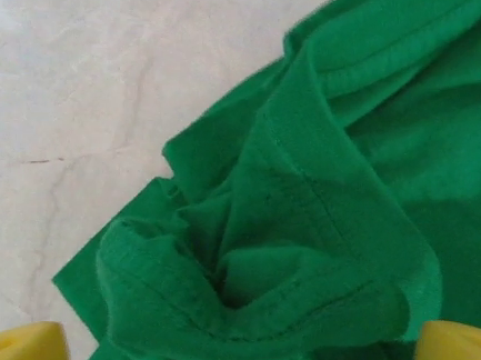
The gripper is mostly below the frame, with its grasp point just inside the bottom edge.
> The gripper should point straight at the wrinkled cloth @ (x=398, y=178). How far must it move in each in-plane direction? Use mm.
right 47 millimeters and up 16 millimeters
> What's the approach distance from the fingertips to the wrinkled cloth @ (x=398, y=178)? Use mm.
50 millimeters
